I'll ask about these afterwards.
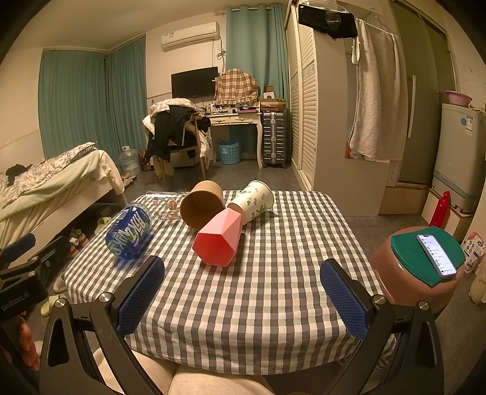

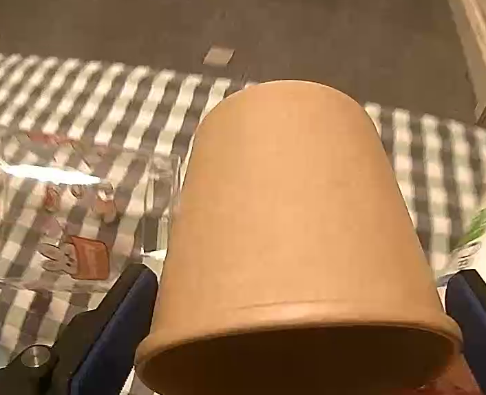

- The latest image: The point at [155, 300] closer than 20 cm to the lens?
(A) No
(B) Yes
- (B) Yes
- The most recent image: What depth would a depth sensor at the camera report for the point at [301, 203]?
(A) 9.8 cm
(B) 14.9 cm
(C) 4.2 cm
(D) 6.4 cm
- (A) 9.8 cm
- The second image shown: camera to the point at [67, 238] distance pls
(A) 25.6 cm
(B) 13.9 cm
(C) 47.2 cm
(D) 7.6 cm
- (B) 13.9 cm
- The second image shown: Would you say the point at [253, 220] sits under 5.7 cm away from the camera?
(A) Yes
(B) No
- (B) No
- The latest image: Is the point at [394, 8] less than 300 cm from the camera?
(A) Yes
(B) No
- (A) Yes
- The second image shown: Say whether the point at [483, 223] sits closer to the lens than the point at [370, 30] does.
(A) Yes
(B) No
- (A) Yes
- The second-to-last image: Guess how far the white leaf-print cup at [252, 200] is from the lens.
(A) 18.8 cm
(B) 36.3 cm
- (B) 36.3 cm
